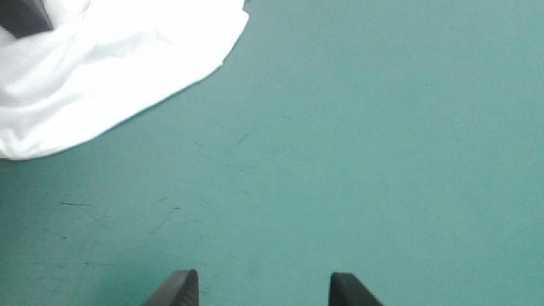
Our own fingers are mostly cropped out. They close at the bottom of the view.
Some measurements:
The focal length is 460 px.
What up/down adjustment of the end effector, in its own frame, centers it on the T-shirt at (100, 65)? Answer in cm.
The gripper should go 3.1 centimetres up.
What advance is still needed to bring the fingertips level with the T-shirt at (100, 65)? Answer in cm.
Around 26.8 centimetres to go.
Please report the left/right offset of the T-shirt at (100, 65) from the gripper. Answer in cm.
It's 12.6 centimetres left.
